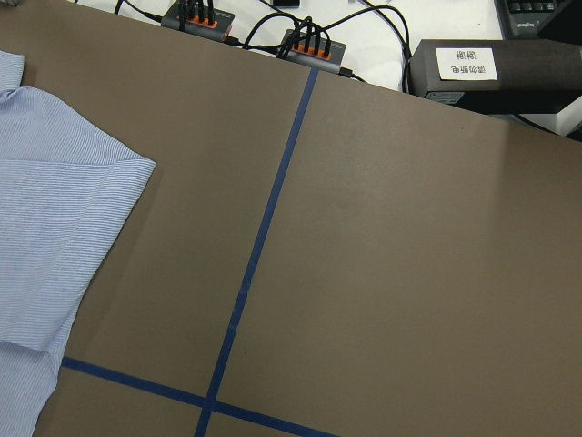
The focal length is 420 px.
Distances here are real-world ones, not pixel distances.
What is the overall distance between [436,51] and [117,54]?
16.33 inches

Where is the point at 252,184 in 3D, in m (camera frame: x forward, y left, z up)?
(0.480, 0.045, 0.037)

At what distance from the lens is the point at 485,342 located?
1.479 ft

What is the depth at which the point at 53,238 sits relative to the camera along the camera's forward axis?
17.84 inches

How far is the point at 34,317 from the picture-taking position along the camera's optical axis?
16.04 inches

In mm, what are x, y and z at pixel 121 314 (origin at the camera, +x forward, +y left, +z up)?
(438, 178, -101)

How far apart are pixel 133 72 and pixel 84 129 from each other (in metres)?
0.090

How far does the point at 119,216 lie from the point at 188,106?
0.500ft

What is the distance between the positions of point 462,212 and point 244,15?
1.455ft

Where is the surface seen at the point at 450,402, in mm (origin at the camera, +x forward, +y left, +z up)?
(434, -164, -192)

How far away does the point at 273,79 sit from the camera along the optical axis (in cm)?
51.3

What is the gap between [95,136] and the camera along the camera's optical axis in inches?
19.05

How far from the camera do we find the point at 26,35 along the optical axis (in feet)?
1.674

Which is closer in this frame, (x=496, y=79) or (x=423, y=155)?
(x=423, y=155)

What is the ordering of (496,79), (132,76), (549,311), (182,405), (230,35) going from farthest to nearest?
(230,35), (496,79), (132,76), (549,311), (182,405)

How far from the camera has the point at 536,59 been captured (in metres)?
0.581

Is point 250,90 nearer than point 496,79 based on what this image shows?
Yes

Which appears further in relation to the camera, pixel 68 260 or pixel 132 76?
pixel 132 76

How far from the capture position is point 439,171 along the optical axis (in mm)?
496

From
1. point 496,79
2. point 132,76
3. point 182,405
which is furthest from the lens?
point 496,79

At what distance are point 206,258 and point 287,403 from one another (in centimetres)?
17.2

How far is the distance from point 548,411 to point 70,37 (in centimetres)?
68.8

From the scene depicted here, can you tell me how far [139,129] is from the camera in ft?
1.605
